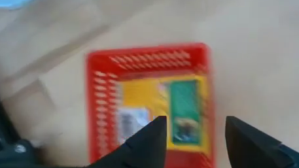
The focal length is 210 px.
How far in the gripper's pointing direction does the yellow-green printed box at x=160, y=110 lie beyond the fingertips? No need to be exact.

95 millimetres.

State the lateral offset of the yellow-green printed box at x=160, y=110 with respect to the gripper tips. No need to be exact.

Left 26 millimetres.

